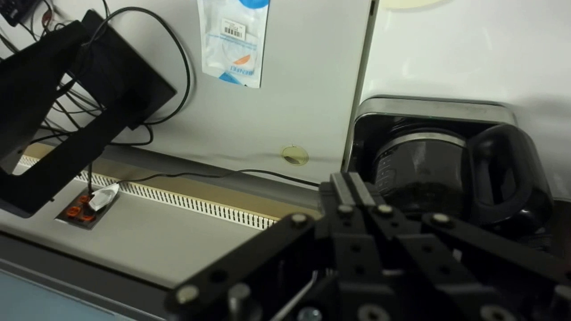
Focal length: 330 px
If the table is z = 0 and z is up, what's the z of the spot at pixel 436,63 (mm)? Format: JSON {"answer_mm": 146}
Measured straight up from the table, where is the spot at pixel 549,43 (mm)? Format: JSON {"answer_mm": 149}
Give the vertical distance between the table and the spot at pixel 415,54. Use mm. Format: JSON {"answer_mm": 146}
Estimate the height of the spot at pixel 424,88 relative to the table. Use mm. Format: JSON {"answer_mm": 145}
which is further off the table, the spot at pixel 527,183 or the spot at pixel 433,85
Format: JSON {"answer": "spot at pixel 527,183"}
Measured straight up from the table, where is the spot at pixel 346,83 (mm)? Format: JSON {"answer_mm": 0}
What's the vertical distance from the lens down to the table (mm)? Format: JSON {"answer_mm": 568}
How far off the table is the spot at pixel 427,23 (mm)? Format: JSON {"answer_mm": 146}
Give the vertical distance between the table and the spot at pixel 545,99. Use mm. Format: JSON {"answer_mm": 150}
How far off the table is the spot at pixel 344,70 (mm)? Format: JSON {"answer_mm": 0}
